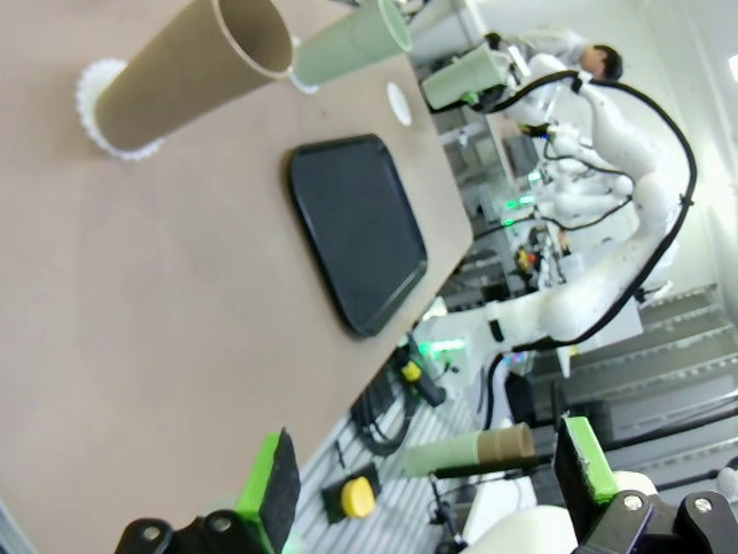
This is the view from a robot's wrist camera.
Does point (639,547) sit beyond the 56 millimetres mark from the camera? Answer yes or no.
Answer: yes
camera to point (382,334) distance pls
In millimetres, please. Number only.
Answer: 684
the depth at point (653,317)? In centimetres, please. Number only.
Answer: 462.6
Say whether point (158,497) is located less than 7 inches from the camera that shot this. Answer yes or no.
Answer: no
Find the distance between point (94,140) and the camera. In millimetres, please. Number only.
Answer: 343
